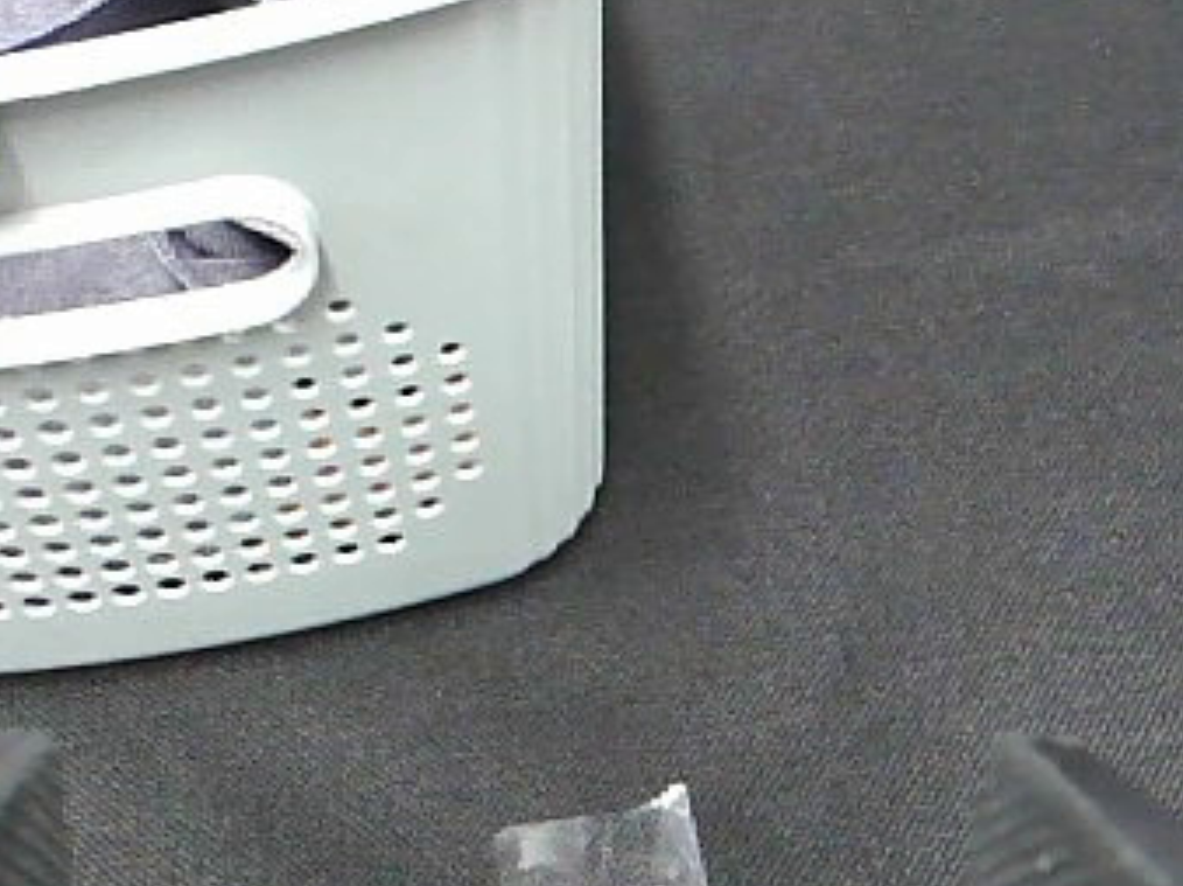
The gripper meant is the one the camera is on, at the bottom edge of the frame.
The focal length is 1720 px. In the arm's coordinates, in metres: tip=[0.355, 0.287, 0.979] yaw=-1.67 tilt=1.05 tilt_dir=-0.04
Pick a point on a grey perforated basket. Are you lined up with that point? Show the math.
Grey perforated basket: pixel (113, 464)
Going straight down, the gripper lands: below the picture
Offset right in the picture ≈ -0.096 m
Offset up in the picture ≈ 0.161 m
Picture right, in the arm's axes = (cos(yaw), sin(yaw)) = (cos(-1.67), sin(-1.67)) = (-0.099, -0.995)
Picture up, in the arm's axes = (-sin(yaw), cos(yaw)) = (0.995, -0.099)
Move = offset right · picture right + offset up · picture up = -0.096 · (-0.099, -0.995) + 0.161 · (0.995, -0.099) = (0.170, 0.080) m
New position = tip + move = (0.355, 0.287) + (0.170, 0.080) = (0.525, 0.367) m
Distance to move = √(0.170² + 0.080²) = 0.188 m
Lined up (within 0.02 m)? 0.188 ≥ 0.02, so no
